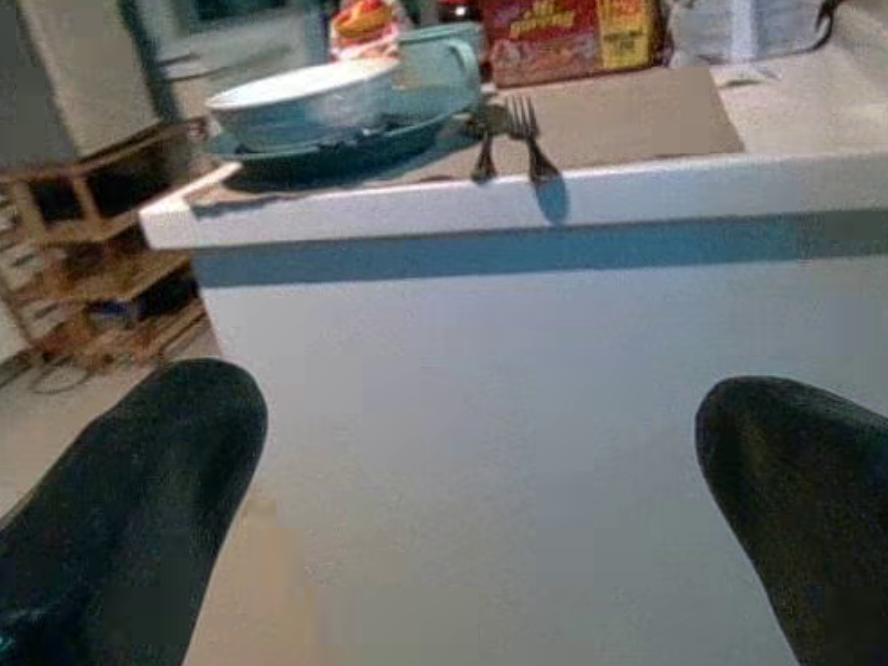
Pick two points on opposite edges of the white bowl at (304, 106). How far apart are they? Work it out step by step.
True span ~ 12.8 cm
Edges: (224, 126), (390, 86)
Span in pixels = sqrt((390 - 224)**2 + (126 - 86)**2) = 171 px
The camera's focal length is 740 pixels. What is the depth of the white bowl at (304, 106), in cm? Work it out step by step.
Distance = focal length * true span / span in pixels = 740 * 12.8 / 171 = 55.4 cm
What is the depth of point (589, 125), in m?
0.565
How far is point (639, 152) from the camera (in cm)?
48.1
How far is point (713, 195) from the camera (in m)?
0.448
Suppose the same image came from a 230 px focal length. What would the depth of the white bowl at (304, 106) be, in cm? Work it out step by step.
Distance = focal length * true span / span in pixels = 230 * 12.8 / 171 = 17.2 cm
